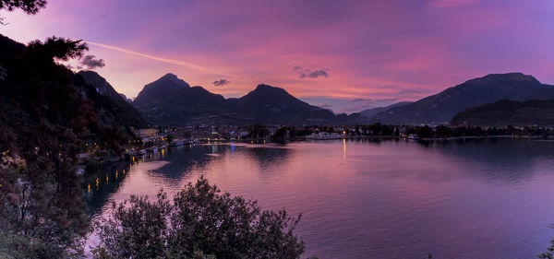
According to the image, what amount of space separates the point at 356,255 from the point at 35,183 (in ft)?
75.1

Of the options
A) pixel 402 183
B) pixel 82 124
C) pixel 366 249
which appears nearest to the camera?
pixel 82 124

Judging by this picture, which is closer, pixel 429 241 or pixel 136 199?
pixel 136 199

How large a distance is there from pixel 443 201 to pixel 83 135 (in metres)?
46.0

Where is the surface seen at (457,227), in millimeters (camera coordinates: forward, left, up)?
(32750, -18570, -10068)

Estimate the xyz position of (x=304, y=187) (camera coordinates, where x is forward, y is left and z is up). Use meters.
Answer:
(52.50, -4.49, -9.59)

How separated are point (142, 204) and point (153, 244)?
1.99 metres

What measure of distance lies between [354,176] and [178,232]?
174 feet

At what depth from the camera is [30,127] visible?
810 cm

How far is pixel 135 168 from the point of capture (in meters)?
72.9

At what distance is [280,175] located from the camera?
63.7 meters

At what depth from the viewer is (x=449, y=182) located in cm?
5638

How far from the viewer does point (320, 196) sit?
151ft

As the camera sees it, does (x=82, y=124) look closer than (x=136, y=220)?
Yes

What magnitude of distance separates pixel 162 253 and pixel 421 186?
161 feet

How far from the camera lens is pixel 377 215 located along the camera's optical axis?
36406 millimetres

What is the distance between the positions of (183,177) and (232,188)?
1367 cm

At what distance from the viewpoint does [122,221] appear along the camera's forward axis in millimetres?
13508

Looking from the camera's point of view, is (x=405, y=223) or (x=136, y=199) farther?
(x=405, y=223)

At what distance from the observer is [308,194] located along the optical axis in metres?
47.2

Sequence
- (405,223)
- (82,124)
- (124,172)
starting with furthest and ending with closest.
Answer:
(124,172) > (405,223) > (82,124)

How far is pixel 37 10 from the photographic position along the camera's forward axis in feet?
26.1

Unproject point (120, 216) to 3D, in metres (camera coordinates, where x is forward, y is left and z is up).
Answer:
(13.68, 6.73, -3.73)
